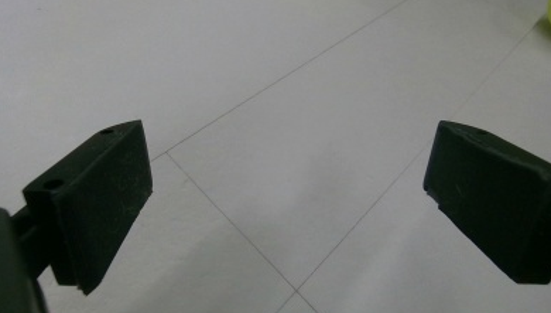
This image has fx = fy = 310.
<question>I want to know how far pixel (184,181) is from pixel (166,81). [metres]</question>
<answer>0.070 metres</answer>
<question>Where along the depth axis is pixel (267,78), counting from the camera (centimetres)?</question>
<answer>Its depth is about 19.0 centimetres.</answer>
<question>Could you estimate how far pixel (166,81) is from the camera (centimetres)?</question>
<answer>It's 17.8 centimetres away.</answer>
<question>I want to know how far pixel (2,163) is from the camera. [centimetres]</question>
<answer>I'd estimate 13.6 centimetres.</answer>
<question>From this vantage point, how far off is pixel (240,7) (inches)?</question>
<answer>About 9.1 inches from the camera.</answer>
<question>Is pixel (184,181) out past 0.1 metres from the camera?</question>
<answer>yes</answer>
